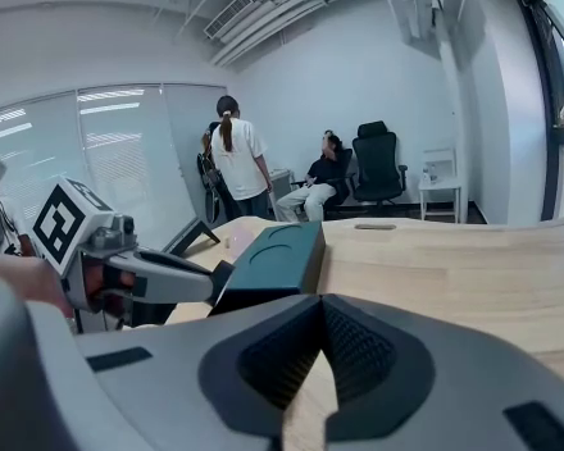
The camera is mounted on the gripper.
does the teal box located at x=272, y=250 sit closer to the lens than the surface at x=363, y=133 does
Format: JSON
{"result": true}
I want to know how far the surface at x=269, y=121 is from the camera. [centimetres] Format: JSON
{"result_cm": 285.7}
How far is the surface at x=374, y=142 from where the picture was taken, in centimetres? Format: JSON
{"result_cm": 194.0}
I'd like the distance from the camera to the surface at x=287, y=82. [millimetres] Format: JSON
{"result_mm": 2406}
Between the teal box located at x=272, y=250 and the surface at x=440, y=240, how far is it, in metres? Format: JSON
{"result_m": 0.360}
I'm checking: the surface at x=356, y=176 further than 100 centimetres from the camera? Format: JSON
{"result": true}
